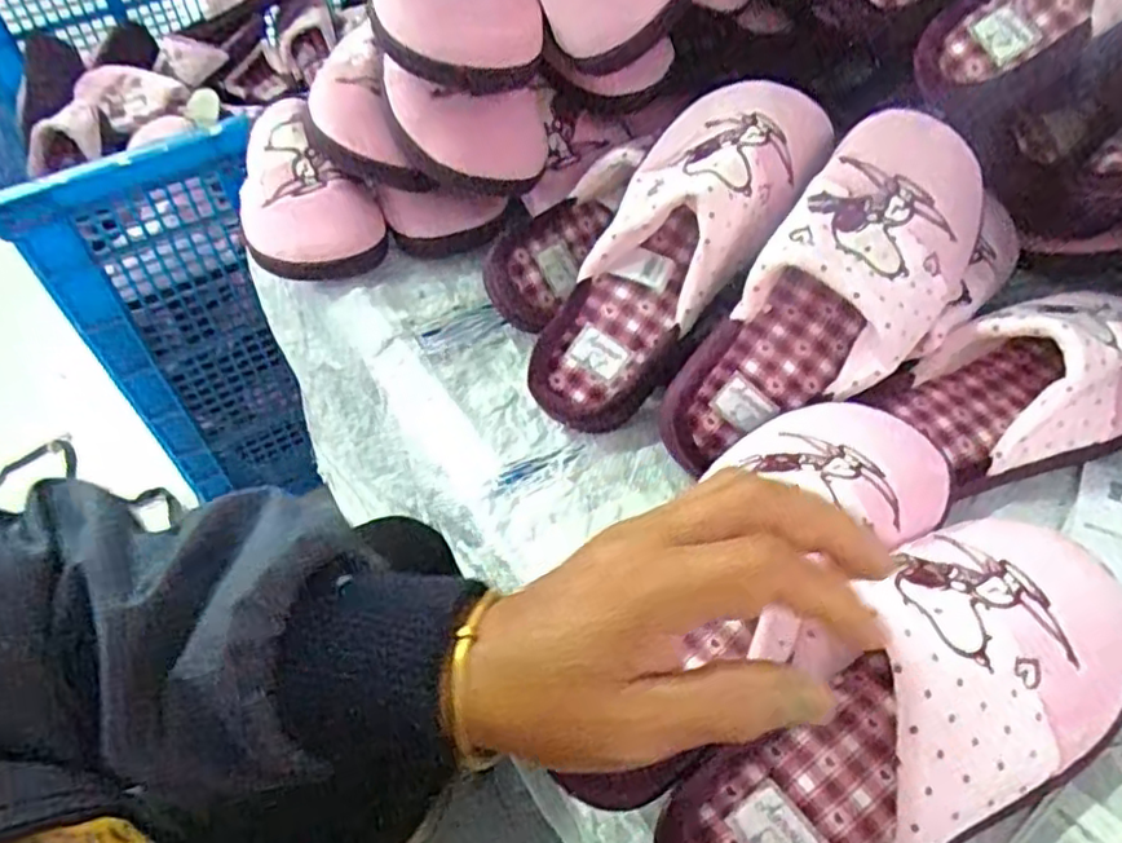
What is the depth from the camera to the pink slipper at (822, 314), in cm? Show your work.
Edges: (948, 124), (692, 475)
Actual span across the line of sight ≈ 23.9 cm
Apparent span = √((948 − 692)² + (475 − 124)²) = 434 px
Focal length ≈ 810 px
Distance from the camera = focal length × actual span / apparent span = 810 × 23.9 / 434 = 44.6 cm
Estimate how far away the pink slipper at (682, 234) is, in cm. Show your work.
Edges: (789, 86), (547, 415)
Actual span across the line of sight ≈ 24.5 cm
Apparent span = √((789 − 547)² + (415 − 86)²) = 408 px
Distance from the camera = focal length × actual span / apparent span = 810 × 24.5 / 408 = 48.6 cm
